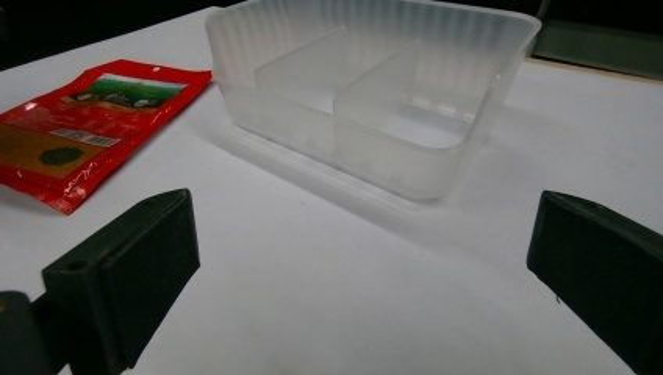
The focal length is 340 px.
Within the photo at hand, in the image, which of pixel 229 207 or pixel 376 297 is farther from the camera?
pixel 229 207

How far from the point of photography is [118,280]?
60 mm

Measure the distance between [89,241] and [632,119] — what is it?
0.41m

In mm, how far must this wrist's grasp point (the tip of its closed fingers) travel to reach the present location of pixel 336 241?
105

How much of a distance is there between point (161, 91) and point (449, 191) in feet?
1.03

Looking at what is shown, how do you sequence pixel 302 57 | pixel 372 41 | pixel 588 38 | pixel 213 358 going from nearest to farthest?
pixel 213 358 → pixel 302 57 → pixel 372 41 → pixel 588 38

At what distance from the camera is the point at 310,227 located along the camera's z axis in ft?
0.73

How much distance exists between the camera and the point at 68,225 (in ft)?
0.76

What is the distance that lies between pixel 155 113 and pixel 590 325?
0.36 metres

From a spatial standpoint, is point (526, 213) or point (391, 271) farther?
point (526, 213)

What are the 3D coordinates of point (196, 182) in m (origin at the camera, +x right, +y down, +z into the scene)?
(-0.104, -0.004, 0.262)

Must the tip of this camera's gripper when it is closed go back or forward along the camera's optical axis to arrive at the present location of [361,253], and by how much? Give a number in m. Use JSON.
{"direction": "forward", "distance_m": 0.093}

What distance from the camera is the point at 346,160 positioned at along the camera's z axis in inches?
9.78

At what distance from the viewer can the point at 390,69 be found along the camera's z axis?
0.27 metres

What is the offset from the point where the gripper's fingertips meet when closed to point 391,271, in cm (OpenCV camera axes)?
(2.6, 4.2, 8.4)

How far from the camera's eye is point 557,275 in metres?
0.08

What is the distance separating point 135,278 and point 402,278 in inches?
6.01

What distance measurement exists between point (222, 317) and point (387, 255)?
0.323 feet

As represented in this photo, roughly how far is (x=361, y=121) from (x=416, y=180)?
0.08m

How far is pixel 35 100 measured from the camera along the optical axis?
1.176 ft

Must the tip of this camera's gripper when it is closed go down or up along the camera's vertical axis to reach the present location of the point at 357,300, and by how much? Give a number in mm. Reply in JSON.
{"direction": "down", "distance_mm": 55}

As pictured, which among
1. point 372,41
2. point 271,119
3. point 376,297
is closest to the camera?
point 376,297

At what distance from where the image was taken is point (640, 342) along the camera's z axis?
0.06m

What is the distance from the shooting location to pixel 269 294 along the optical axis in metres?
0.19

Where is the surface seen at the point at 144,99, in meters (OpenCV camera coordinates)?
(-0.197, -0.093, 0.357)

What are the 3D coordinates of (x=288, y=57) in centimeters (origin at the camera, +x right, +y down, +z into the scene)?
(-3.5, -10.8, 28.1)

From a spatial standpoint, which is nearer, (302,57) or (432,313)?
(432,313)
